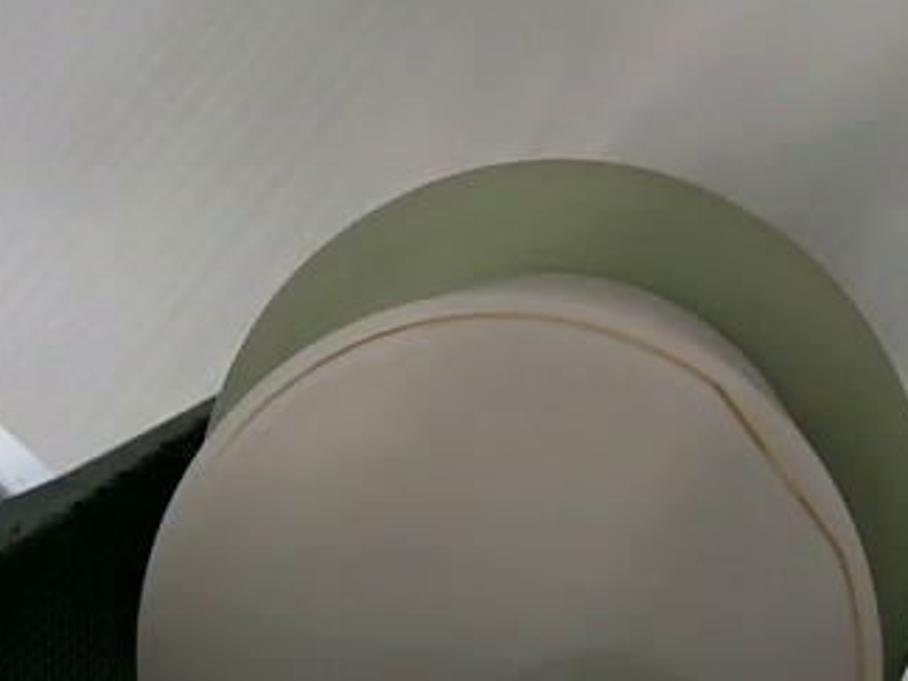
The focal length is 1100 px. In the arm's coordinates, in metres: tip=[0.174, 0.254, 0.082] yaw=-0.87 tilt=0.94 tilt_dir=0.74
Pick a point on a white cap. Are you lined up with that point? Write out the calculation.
White cap: at (511, 634)
Going straight down, the gripper lands at: (580, 413)
Gap right in the picture ≈ -0.001 m
Gap up in the picture ≈ -0.010 m
Picture right, in the arm's axes = (cos(yaw), sin(yaw)) = (cos(-0.87), sin(-0.87)) = (0.645, -0.764)
Picture up, in the arm's axes = (-sin(yaw), cos(yaw)) = (0.764, 0.645)
Move = gap right * picture right + gap up * picture up = -0.001 * (0.645, -0.764) + (-0.010) * (0.764, 0.645) = (-0.008, -0.006) m
Goal = tip + move = (0.174, 0.254) + (-0.008, -0.006) = (0.166, 0.248) m
Length of the move = sqrt((-0.008)^2 + (-0.006)^2) = 0.010 m
Lined up (within 0.02 m)? 0.010 < 0.02, so yes
